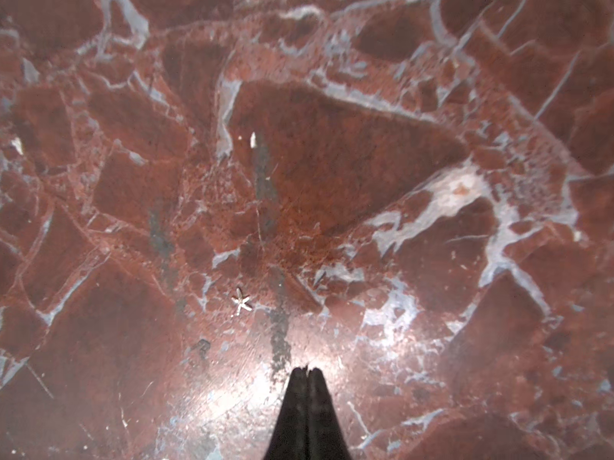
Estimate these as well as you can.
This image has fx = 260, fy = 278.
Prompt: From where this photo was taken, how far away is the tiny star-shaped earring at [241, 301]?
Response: approx. 12.0 cm

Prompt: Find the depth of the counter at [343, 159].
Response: approx. 10.9 cm

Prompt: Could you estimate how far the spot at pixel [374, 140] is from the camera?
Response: approx. 10.8 cm

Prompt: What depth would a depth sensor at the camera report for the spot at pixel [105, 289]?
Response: approx. 12.1 cm

